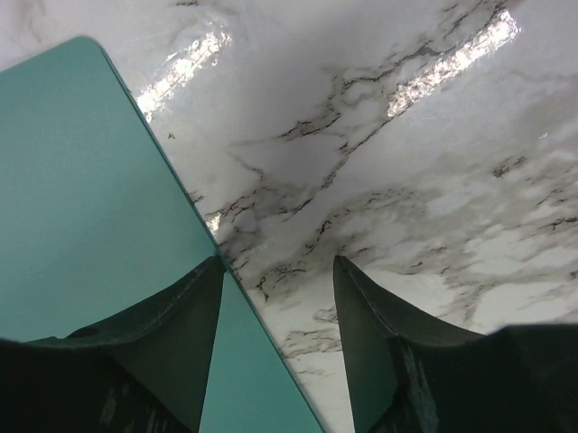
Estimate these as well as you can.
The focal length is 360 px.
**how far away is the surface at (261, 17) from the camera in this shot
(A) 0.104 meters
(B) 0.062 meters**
A

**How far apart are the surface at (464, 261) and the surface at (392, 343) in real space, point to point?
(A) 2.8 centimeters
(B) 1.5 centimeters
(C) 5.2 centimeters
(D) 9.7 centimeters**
D

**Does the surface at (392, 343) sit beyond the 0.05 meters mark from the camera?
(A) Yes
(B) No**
A

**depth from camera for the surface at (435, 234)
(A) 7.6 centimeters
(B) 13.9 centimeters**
B

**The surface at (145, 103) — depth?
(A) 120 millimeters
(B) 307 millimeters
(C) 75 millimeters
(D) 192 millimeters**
A

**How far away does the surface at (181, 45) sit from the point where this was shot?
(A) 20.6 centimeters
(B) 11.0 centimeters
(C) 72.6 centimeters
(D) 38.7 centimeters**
B

